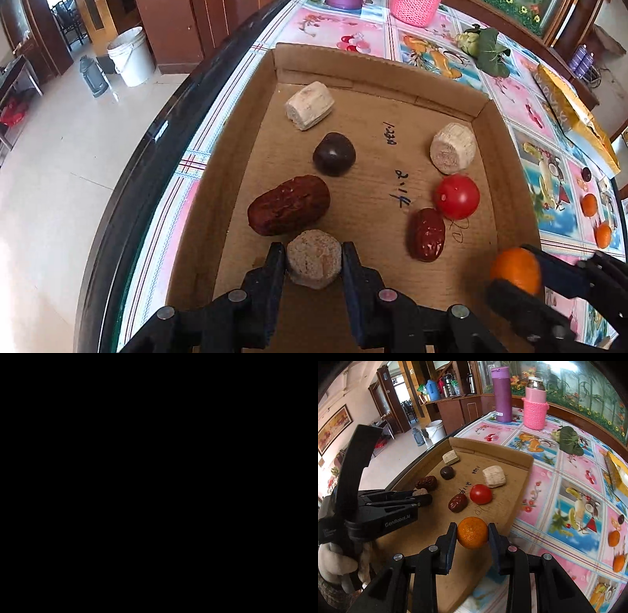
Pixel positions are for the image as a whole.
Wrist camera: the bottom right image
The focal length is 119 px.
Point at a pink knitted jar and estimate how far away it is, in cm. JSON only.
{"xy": [534, 412], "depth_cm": 26.1}
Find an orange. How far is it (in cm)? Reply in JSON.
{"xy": [472, 533], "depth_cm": 10.4}
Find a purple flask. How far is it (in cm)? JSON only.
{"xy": [501, 394], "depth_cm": 28.1}
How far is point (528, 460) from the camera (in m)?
0.193
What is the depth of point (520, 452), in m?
0.193
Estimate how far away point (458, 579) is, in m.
0.127
